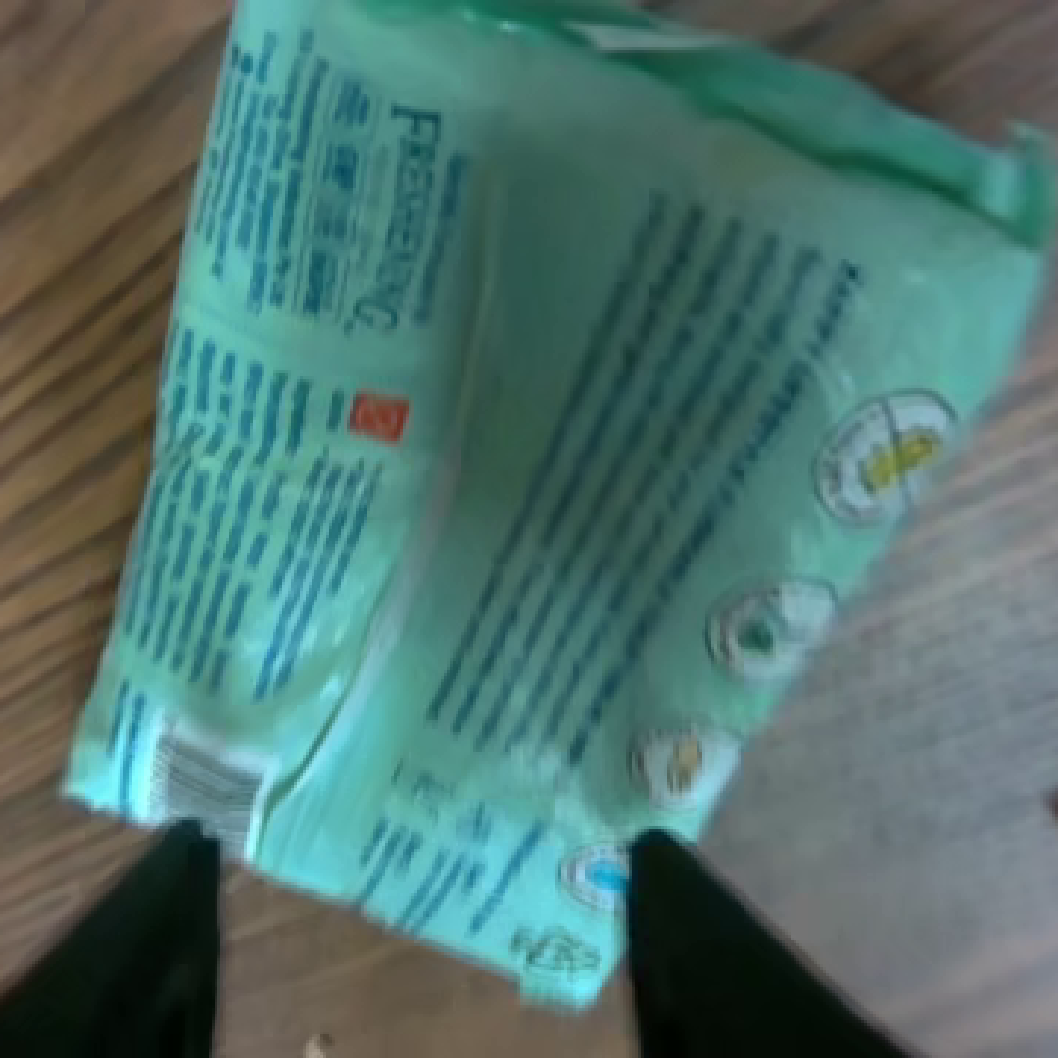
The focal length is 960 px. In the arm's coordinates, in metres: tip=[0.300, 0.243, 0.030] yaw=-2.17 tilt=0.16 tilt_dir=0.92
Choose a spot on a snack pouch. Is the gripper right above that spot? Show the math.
Snack pouch: at (609, 295)
Spot straight below the gripper: (472, 775)
Gap right in the image ~ 0.012 m
Gap up in the image ~ 0.054 m
Image right, in the arm's axes = (cos(yaw), sin(yaw)) = (cos(-2.17), sin(-2.17)) = (-0.564, -0.826)
Image up, in the arm's axes = (-sin(yaw), cos(yaw)) = (0.826, -0.564)
Move = gap right * image right + gap up * image up = 0.012 * (-0.564, -0.826) + 0.054 * (0.826, -0.564) = (0.038, -0.040) m
Target = tip + move = (0.300, 0.243) + (0.038, -0.040) = (0.338, 0.203) m
Distance to move = sqrt(0.038**2 + (-0.040)**2) = 0.055 m
Lined up (within 0.02 m)? 0.055 >= 0.02, so no
